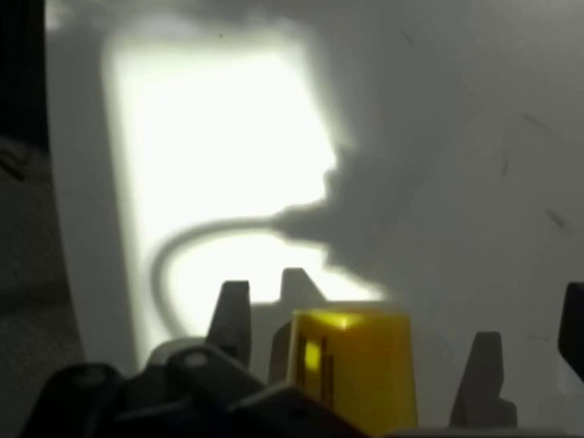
Input: Say whether the point at (361, 84) is located less than 10 cm from the camera that shot this. Answer in JSON.
Output: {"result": false}
Input: How far does the camera sit from the point at (224, 270) (cm)? Answer in JSON.
Output: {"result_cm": 21.0}
Input: Find which of the point at (37, 107) and the point at (160, 294) lies farther from the camera. Answer in JSON.
Output: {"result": "point at (37, 107)"}
Input: How far back from the lens is the point at (162, 283) (cm)? Answer in JSON.
Output: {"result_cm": 21.3}
